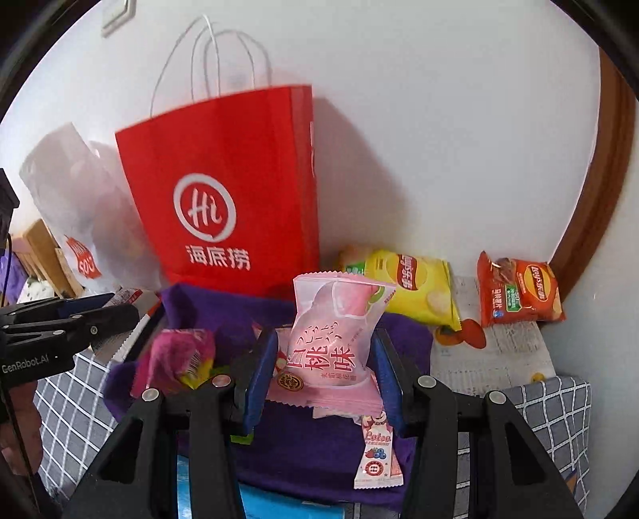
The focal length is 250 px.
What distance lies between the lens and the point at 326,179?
0.32 metres

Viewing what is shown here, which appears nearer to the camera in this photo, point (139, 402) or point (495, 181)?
point (139, 402)

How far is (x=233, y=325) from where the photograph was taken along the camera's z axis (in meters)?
0.30

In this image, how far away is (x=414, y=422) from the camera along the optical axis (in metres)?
0.06

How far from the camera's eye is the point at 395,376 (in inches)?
3.11

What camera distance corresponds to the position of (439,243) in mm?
356

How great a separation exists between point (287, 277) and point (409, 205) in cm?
19.5

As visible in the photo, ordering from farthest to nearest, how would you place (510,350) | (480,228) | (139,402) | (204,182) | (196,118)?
1. (480,228)
2. (510,350)
3. (204,182)
4. (196,118)
5. (139,402)

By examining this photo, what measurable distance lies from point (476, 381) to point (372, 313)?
241mm

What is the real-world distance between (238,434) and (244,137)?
211 mm

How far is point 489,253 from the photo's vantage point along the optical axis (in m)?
0.35

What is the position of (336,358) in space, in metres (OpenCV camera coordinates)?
(0.005, 0.037, 0.100)

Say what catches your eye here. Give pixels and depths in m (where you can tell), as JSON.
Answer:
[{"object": "red bag", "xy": [224, 191], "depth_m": 0.223}, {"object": "yellow chip bag", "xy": [411, 283], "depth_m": 0.313}, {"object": "orange chip bag", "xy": [519, 291], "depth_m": 0.295}, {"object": "grey checked cloth", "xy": [550, 418]}, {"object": "pink peach-flavour packet", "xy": [335, 331], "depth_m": 0.103}, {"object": "bin", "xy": [224, 311], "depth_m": 0.310}]

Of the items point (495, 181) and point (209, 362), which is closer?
point (209, 362)

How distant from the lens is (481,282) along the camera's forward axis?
33.2 centimetres

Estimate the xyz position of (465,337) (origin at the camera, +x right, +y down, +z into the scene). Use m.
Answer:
(0.196, 0.091, 0.292)

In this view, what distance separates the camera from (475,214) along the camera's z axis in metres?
0.31
